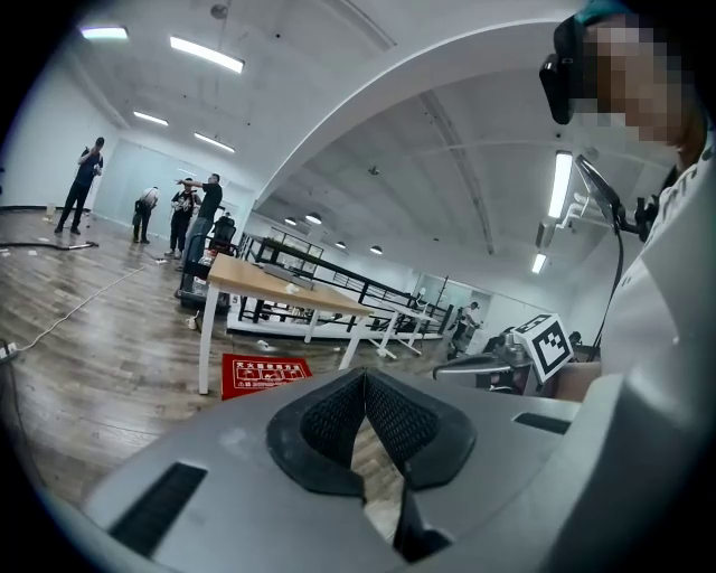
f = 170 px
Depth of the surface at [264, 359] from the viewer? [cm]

Roughly 68.3 cm from the viewpoint.

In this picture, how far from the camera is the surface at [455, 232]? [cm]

I'd say 480.5 cm.

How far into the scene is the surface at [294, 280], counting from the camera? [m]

1.332 m, roughly.

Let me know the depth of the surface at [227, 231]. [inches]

Roughly 129.9 in from the viewpoint.

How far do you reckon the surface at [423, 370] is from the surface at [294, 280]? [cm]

Somewhere around 233.7 cm.

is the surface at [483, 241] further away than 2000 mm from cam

yep

